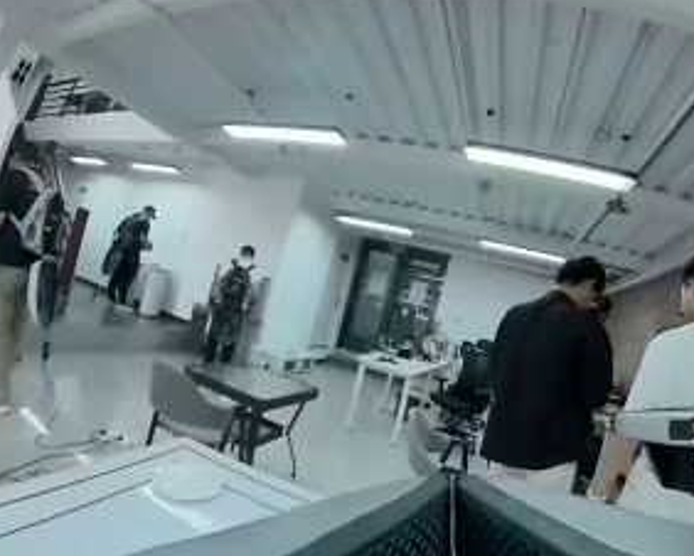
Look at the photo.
In the depth comparison of the spot at 552,99 and the spot at 153,97, the closer one is the spot at 552,99.
The estimated distance from the spot at 153,97 to the spot at 269,291 is 289 cm.
Measured from the camera, the spot at 670,448 is 25 cm away.
In this photo, of the spot at 520,161 and the spot at 269,291, the one closer to the camera is the spot at 520,161.
The spot at 601,146 sits 248 cm from the camera.
Along the camera's viewing axis, the spot at 623,30 is 141 cm out.
